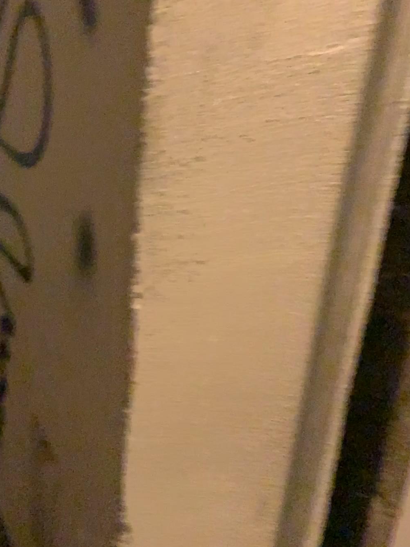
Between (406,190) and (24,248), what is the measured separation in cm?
72

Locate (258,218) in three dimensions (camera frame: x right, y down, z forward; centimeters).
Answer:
(6, -6, 74)

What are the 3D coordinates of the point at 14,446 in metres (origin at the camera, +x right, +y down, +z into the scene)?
(-0.40, 0.36, 1.42)

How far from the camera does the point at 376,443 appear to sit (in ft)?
3.28

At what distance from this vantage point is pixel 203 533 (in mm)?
925

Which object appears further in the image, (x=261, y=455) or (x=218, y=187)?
(x=261, y=455)

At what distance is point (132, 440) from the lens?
0.84m

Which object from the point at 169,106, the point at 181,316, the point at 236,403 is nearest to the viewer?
the point at 169,106

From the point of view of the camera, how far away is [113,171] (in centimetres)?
81

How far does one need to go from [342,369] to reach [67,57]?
548 millimetres

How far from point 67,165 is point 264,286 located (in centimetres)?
35

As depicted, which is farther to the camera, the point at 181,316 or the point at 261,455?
the point at 261,455

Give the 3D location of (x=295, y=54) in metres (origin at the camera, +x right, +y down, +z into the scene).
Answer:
(0.09, -0.22, 0.66)

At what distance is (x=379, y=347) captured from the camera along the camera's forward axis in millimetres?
949

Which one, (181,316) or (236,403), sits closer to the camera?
(181,316)

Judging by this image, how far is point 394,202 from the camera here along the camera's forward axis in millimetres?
794

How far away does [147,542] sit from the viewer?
3.01ft

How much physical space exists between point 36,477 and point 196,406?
2.00 ft

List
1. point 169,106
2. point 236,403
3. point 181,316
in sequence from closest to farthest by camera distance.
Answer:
1. point 169,106
2. point 181,316
3. point 236,403

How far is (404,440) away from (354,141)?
48 centimetres

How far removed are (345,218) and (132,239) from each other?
0.25 meters

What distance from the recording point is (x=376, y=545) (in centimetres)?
107

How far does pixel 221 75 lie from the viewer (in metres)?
0.66
